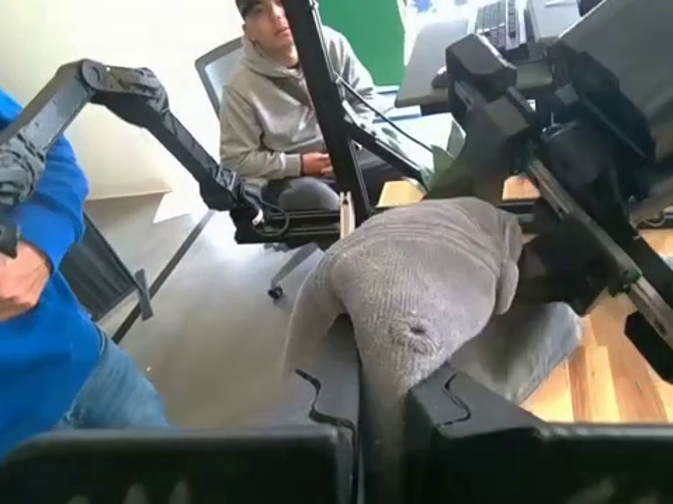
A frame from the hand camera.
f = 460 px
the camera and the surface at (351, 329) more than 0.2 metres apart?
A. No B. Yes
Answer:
A
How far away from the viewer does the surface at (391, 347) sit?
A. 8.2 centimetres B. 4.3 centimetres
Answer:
A
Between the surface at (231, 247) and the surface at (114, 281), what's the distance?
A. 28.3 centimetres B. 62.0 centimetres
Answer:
B
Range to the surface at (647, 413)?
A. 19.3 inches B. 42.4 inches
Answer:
A
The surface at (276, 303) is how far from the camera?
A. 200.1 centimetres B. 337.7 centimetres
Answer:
A
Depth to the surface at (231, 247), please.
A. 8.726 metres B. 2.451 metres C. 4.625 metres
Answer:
B
